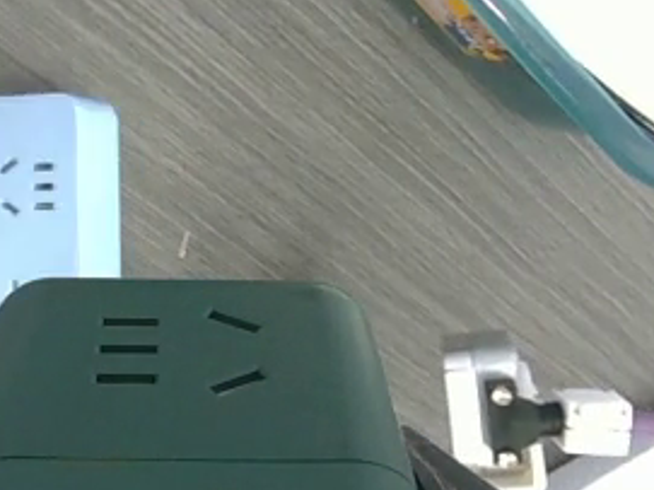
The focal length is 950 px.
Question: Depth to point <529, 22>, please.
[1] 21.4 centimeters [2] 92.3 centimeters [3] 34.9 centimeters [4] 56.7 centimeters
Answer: 3

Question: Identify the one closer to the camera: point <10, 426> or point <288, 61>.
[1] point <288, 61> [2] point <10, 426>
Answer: 2

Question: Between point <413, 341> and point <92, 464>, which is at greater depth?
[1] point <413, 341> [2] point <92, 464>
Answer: 1

